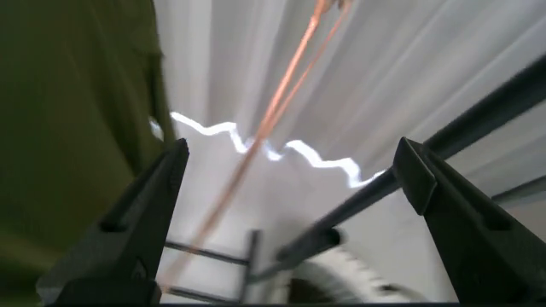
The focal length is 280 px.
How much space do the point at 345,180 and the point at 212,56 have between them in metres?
0.848

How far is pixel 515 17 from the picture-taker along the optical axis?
0.673m

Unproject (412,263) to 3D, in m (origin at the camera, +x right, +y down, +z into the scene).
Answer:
(0.650, 0.506, 1.248)

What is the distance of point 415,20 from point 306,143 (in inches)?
26.36

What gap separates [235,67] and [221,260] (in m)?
0.709

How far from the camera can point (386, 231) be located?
1299mm

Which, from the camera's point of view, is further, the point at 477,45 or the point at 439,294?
the point at 439,294

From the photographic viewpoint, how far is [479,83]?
83.1 cm

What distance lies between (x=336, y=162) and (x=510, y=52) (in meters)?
0.781

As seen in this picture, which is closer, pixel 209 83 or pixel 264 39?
pixel 264 39

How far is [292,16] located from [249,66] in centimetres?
27.4

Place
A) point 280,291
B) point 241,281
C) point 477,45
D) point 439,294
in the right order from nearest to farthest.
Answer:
point 280,291 → point 477,45 → point 241,281 → point 439,294

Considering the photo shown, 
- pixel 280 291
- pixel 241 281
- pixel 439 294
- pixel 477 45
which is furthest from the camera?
pixel 439 294

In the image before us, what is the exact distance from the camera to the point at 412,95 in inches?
36.76

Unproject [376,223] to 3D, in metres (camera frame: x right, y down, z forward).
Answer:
(0.505, 0.338, 1.306)

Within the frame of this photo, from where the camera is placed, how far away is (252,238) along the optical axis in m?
1.073

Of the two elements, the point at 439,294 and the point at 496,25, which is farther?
the point at 439,294

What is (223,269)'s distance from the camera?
3.295 ft

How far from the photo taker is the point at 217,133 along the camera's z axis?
1.300m

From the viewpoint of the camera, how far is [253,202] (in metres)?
1.164

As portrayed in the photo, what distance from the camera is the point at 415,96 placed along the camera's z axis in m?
0.934

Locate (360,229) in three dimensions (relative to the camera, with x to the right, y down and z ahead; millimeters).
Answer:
(413, 355, 1265)

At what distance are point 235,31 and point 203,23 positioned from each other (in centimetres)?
10.4
